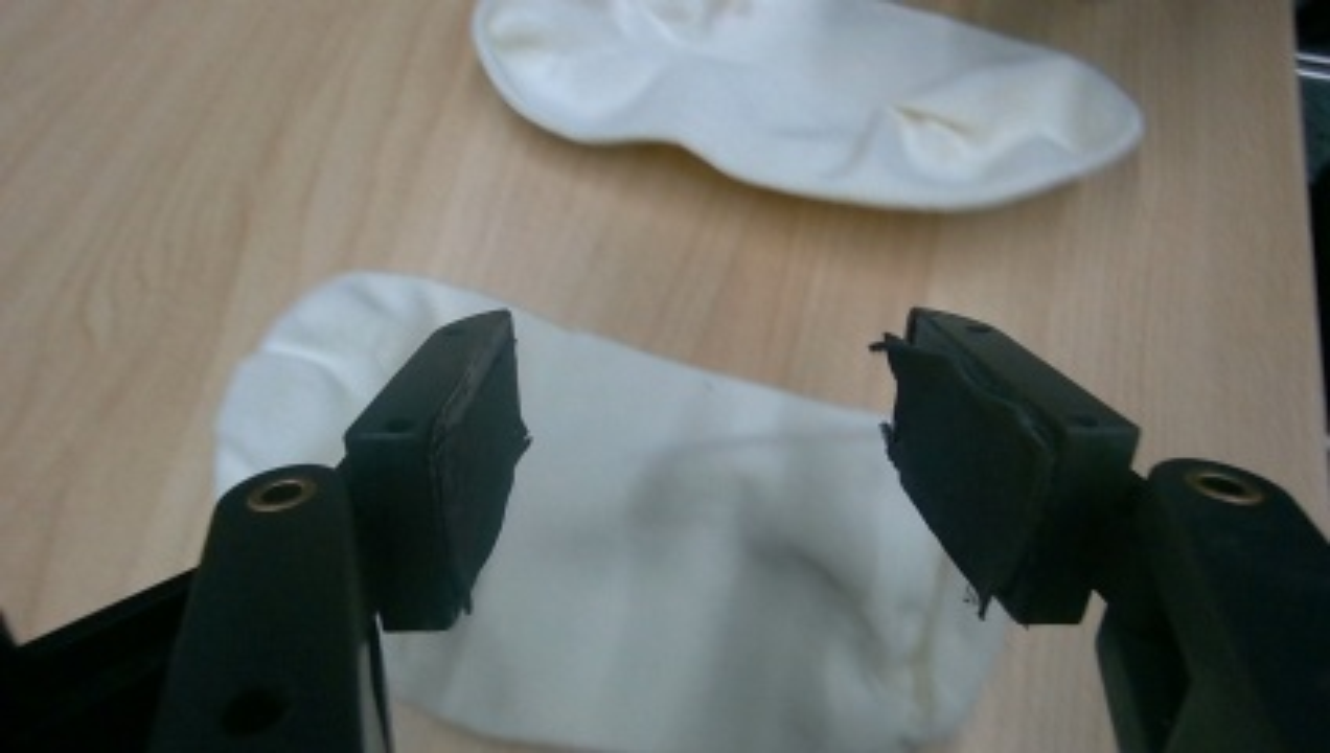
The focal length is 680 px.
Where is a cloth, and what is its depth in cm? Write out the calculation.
Pixel: (848, 101)
Opposite edges: (477, 50), (1136, 138)
Size in pixels = sqrt((1136 - 477)^2 + (138 - 50)^2) = 665 px
Real size: about 17.8 cm
Depth = focal length * real size / size in pixels = 680 * 17.8 / 665 = 18.2 cm
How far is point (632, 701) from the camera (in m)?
0.129
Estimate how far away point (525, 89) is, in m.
0.190
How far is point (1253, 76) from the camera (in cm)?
17.7
